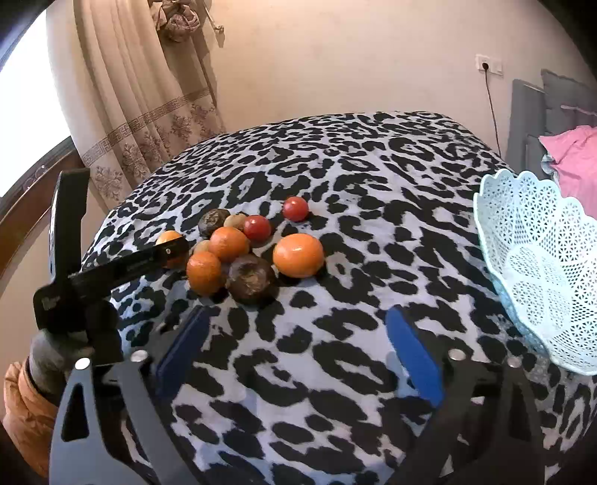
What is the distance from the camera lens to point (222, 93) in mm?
1059

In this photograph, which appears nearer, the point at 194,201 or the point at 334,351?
the point at 334,351

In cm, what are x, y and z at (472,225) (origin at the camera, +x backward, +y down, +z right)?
(-18.6, -2.0, 18.4)

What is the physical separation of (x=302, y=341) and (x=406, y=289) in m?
0.089

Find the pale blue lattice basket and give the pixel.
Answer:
(541,261)

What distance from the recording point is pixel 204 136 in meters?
1.164

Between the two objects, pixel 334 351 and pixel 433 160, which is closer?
pixel 334 351

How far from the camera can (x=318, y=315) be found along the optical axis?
0.547 feet

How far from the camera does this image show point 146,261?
151mm

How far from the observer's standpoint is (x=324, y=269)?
0.641 feet

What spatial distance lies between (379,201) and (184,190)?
31.4 cm

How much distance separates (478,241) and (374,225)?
0.111 m

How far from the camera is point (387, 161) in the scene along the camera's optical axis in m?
0.283

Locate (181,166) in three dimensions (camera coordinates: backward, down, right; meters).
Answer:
(-0.458, -0.179, -0.263)

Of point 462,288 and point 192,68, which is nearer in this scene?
point 462,288

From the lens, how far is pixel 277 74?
937 mm

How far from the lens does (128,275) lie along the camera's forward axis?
0.136 meters

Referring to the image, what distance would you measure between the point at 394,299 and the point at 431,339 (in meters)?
0.085
